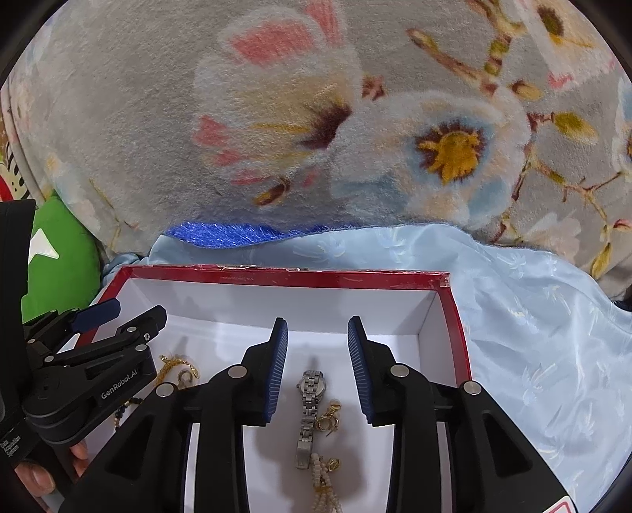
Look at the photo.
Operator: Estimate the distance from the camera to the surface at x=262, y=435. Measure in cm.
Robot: 17.2
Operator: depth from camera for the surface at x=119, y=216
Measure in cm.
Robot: 30.3
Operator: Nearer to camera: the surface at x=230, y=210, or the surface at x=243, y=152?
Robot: surface at x=243, y=152
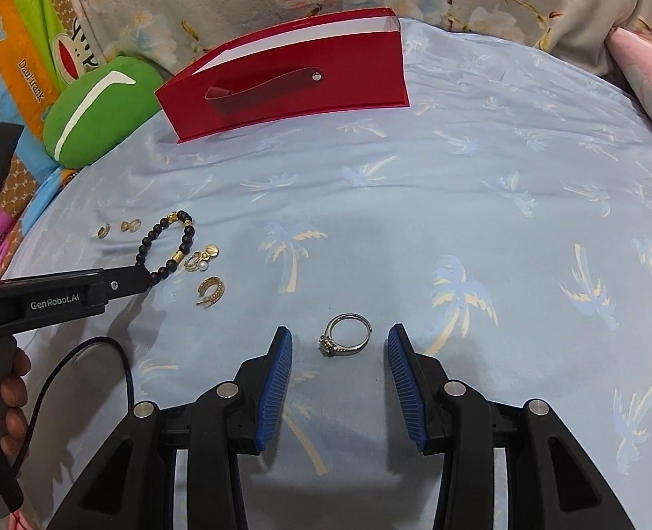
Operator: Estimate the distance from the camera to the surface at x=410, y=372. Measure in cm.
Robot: 8.6
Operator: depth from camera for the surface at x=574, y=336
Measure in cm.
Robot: 10.0
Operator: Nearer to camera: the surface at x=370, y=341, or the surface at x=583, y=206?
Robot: surface at x=370, y=341
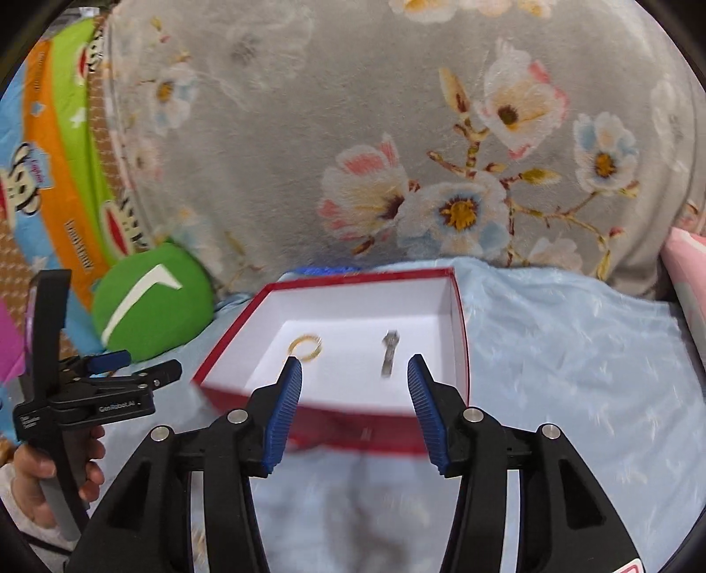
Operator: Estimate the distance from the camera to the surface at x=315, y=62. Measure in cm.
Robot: 30.8
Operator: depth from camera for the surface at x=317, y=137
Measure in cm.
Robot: 39.7
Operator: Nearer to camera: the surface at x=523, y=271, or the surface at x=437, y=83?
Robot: surface at x=437, y=83
